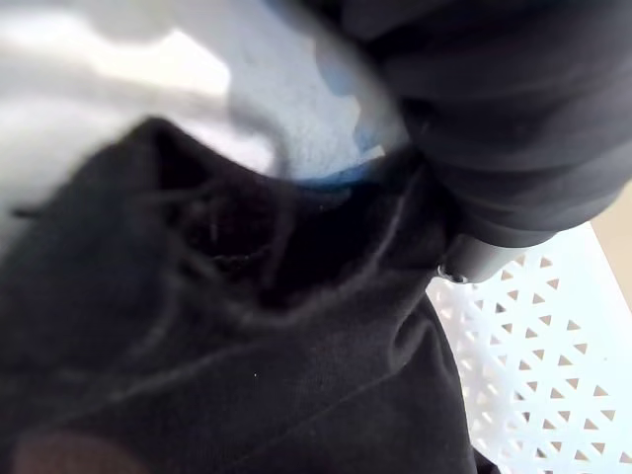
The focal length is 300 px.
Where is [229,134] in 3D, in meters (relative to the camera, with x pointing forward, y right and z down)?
(0.069, -0.022, -0.026)

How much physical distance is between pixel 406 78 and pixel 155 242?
2.46 inches

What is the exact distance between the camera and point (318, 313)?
0.077 metres

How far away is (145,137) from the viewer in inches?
2.52

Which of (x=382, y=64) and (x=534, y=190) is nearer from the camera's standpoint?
(x=382, y=64)

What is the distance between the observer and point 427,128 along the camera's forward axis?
0.276 feet

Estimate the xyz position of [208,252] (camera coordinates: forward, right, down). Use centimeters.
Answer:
(7.4, -2.8, 0.1)

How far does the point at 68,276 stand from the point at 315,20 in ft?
0.240

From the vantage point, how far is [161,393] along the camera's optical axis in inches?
2.47

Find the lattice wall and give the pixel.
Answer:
[533,356]

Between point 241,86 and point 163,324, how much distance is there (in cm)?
5.5

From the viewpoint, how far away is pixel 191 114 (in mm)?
65

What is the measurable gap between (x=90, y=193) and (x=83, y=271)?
0.65 inches

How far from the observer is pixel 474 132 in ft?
0.250

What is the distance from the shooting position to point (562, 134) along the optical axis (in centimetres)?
6.1

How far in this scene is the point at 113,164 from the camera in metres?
0.063

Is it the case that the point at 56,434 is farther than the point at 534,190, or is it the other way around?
the point at 534,190
